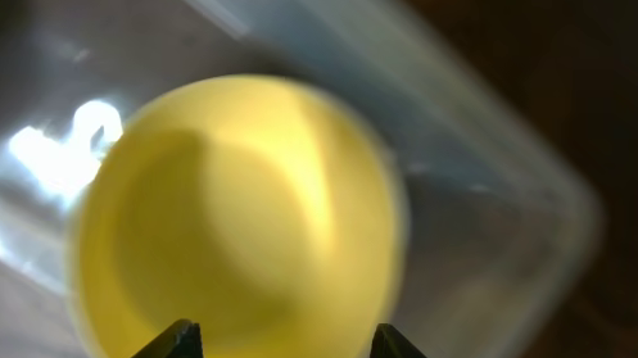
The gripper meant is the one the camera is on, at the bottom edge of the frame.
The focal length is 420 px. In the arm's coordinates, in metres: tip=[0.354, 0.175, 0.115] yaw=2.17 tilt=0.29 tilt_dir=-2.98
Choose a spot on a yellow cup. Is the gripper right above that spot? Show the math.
Yellow cup: at (238, 225)
Going straight down, the gripper lands at: (255, 250)
Gap right in the image ≈ -0.008 m
Gap up in the image ≈ 0.011 m
Image right, in the arm's axes = (cos(yaw), sin(yaw)) = (cos(2.17), sin(2.17)) = (-0.564, 0.826)
Image up, in the arm's axes = (-sin(yaw), cos(yaw)) = (-0.826, -0.564)
Move = gap right * image right + gap up * image up = -0.008 * (-0.564, 0.826) + 0.011 * (-0.826, -0.564) = (-0.005, -0.013) m
Goal = tip + move = (0.354, 0.175) + (-0.005, -0.013) = (0.349, 0.162) m
Length of the move = sqrt((-0.005)^2 + (-0.013)^2) = 0.014 m
Lined up (within 0.02 m)? 0.014 < 0.02, so yes
